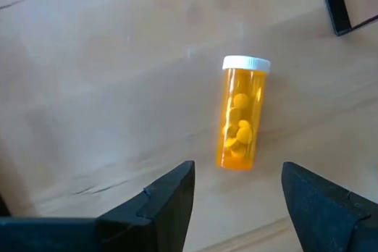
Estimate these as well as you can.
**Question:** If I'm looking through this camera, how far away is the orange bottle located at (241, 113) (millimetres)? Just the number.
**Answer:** 141

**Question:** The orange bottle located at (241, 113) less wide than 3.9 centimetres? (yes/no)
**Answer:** Yes.

